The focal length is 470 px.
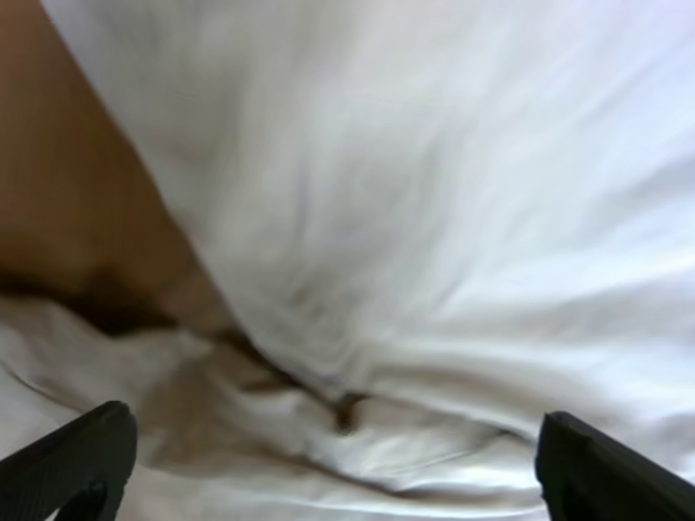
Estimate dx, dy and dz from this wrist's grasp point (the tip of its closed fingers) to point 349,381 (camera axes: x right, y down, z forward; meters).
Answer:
(0.003, 0.019, 0.113)

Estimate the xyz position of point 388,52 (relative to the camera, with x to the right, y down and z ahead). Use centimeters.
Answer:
(1.4, -7.3, 16.6)

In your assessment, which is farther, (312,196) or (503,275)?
(503,275)

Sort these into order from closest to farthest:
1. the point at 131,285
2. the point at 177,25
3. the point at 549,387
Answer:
the point at 177,25
the point at 131,285
the point at 549,387

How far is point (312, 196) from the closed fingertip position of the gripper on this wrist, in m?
0.103

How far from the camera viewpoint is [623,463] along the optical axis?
71 millimetres

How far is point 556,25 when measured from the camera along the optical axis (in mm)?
170

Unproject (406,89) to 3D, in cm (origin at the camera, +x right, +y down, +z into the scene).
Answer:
(2.1, -6.2, 17.1)

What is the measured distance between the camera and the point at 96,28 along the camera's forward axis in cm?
15.1

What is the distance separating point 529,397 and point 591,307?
0.167 feet

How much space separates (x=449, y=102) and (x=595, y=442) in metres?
0.131

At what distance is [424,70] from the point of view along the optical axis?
0.169 m

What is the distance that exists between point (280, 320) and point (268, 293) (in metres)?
0.013

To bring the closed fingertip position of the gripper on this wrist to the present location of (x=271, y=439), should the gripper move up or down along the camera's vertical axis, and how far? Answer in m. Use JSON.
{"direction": "down", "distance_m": 0.047}

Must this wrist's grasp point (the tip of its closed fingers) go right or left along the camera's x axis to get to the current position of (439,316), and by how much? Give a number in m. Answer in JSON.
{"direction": "right", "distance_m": 0.042}

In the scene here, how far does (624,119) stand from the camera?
0.185 meters

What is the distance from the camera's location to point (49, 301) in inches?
7.03

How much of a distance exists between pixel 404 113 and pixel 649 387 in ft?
0.598

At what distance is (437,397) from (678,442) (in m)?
0.139

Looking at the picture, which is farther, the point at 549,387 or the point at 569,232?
the point at 549,387

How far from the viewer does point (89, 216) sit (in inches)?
6.71

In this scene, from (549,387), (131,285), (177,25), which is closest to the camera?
(177,25)

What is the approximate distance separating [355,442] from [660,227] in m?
0.165

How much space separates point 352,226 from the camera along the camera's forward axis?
185 millimetres

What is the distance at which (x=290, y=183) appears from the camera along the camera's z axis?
0.176 metres

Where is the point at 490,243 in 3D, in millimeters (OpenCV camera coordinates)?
(59, -7, 195)

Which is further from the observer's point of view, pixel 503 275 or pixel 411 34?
pixel 503 275
